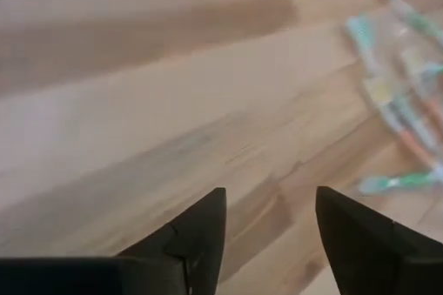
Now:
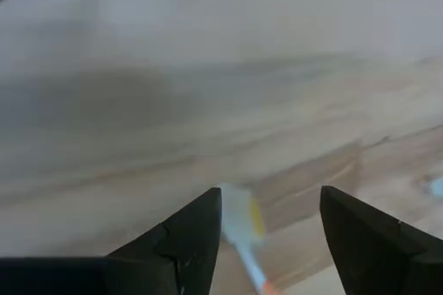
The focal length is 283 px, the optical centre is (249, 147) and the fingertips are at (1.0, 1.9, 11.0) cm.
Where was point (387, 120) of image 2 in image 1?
[292, 149]
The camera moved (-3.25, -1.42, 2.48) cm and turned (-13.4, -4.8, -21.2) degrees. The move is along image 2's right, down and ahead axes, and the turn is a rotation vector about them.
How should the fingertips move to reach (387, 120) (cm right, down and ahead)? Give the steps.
Match in image 1: (292, 149)
Lens distortion: small
Without the rotation = (292, 149) rotated by (13.4, 4.8, 21.2) degrees = (326, 103)
Disparity in x = 326 - 387 = -61 px
Pixels from centre = 326 - 249 = 77 px
Depth = (focal length * move right - pixels from centre * move ahead) / disparity = (283 * (-3.25) - 77 * 2.48) / (-61) = (-919.75 - 190.96) / (-61) = -1110.71 / (-61) = 18.2 cm
Right of the camera = (x - centre x) * depth / focal length = (387 - 249) * 18.2 / 283 = 8.9 cm
Down from the camera = (y - centre y) * depth / focal length = (120 - 147) * 18.2 / 283 = -1.7 cm
From the fingertips = (right, down, depth) - fingertips = (8.9, -1.7, 18.2) - (1.0, 1.9, 11.0) = (7.9, -3.6, 7.2) cm
If I closed now, would that point be between the fingertips? no
